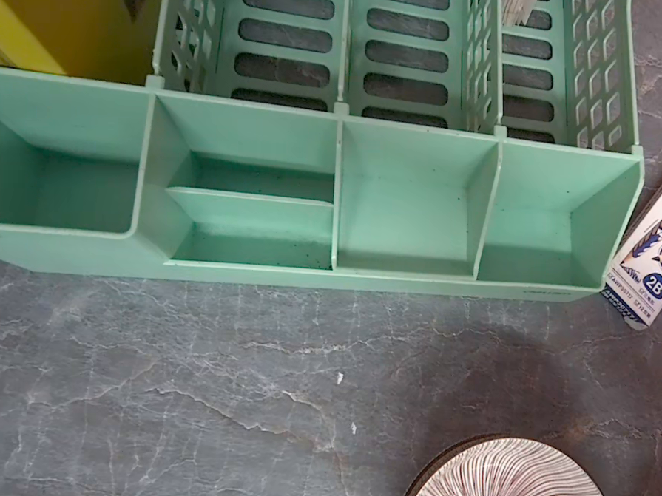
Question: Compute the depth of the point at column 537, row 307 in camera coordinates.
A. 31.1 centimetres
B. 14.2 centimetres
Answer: A. 31.1 centimetres

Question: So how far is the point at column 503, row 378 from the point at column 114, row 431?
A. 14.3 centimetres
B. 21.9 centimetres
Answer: B. 21.9 centimetres

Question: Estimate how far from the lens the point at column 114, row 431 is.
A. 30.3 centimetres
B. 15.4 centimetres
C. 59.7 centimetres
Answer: A. 30.3 centimetres

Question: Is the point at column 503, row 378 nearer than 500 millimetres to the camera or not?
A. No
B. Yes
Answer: B. Yes

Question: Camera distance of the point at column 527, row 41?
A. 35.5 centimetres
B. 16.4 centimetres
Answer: A. 35.5 centimetres

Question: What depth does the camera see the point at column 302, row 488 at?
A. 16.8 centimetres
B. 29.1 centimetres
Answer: B. 29.1 centimetres

